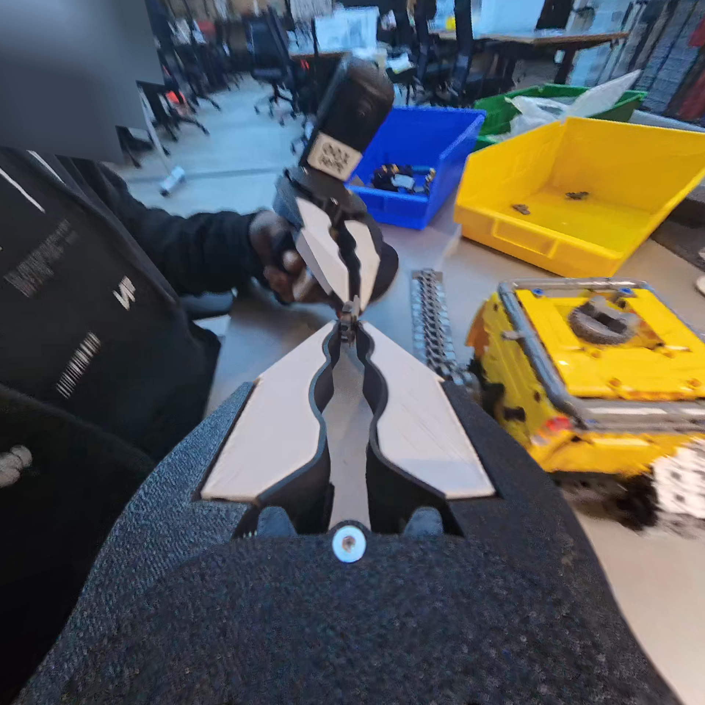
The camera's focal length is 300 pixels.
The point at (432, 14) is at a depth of 415.4 cm.
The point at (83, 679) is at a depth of 3.8 cm.
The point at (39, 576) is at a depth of 16.2 cm.
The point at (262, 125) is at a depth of 381.7 cm.
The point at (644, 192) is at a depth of 45.8 cm.
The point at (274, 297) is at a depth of 36.4 cm.
